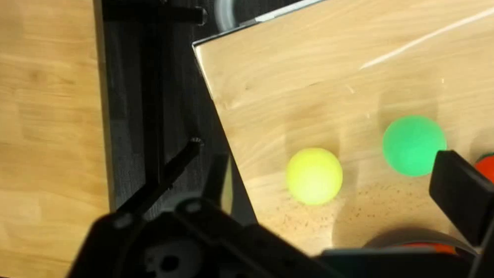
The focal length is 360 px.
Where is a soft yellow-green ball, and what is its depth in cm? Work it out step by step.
Pixel: (313, 168)
Edges: (314, 147), (314, 204)
Size in the image = 204 - 147 = 57 px
Physical size: about 6.0 cm
Depth = focal length * physical size / size in the image = 360 * 6.0 / 57 = 37.9 cm
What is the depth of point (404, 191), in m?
0.404
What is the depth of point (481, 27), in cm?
34.8
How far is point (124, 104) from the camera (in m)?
1.308
